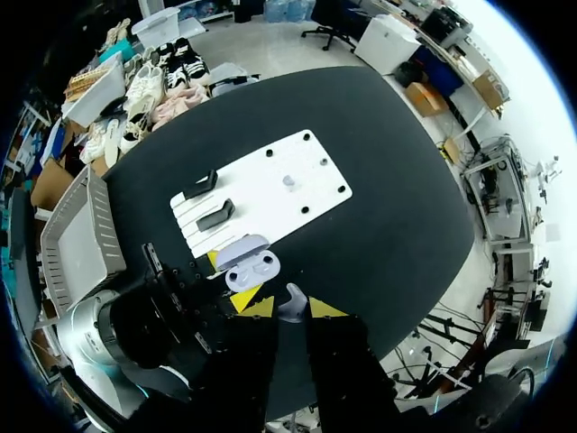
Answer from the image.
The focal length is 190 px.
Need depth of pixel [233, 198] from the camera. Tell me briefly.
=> Pixel [233, 198] appears at a camera distance of 30.6 centimetres.
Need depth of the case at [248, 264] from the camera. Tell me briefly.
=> The case at [248, 264] appears at a camera distance of 15.5 centimetres.
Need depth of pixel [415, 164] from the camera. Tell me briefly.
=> Pixel [415, 164] appears at a camera distance of 38.6 centimetres.
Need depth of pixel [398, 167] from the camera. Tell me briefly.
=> Pixel [398, 167] appears at a camera distance of 37.4 centimetres.
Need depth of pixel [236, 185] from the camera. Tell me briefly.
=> Pixel [236, 185] appears at a camera distance of 30.9 centimetres.
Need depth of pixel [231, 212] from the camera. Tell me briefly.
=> Pixel [231, 212] appears at a camera distance of 27.8 centimetres.
